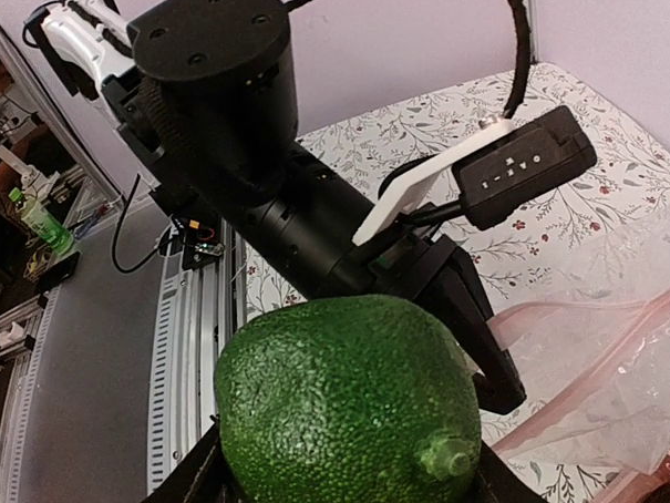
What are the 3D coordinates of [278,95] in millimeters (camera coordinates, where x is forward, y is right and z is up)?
(127, -20, 56)

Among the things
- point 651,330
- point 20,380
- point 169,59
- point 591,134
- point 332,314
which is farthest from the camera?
point 20,380

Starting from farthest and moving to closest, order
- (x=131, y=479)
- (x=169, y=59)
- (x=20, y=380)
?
1. (x=20, y=380)
2. (x=131, y=479)
3. (x=169, y=59)

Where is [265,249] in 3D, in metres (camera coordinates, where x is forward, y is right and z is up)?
(0.173, -0.032, 0.001)

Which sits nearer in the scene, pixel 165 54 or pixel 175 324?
pixel 165 54

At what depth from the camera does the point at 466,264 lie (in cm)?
16.4

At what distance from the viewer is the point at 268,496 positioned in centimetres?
6.4

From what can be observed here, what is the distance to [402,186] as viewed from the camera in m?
0.132

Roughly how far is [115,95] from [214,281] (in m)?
0.396

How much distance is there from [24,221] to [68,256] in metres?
0.145

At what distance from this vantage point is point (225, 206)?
169 millimetres

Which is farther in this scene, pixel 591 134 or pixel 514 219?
pixel 591 134

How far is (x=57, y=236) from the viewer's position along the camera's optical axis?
2.500ft

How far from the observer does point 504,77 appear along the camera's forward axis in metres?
0.677

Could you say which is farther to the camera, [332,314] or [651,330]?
[651,330]

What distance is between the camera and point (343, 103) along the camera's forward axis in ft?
2.457

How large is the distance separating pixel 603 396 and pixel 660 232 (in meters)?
0.242

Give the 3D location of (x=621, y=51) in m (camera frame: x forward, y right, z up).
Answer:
(0.450, 0.490, 0.337)

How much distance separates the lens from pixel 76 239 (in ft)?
2.650

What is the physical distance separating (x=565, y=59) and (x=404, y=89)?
363 mm

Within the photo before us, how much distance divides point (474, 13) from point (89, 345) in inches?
39.13

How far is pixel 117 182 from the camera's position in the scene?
0.772m

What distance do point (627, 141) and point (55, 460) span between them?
105.2 centimetres
